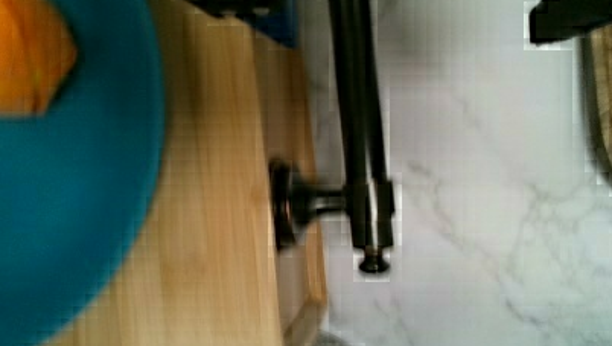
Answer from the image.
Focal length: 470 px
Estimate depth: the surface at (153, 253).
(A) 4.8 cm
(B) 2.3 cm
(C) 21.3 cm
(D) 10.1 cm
C
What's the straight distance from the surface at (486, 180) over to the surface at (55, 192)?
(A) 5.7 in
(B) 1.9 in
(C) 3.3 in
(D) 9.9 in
D
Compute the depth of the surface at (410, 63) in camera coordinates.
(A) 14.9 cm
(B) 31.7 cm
B
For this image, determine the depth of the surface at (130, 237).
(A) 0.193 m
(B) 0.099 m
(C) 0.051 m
A
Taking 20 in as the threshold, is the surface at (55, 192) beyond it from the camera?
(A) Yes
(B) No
B
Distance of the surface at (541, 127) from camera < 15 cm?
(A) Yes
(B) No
B
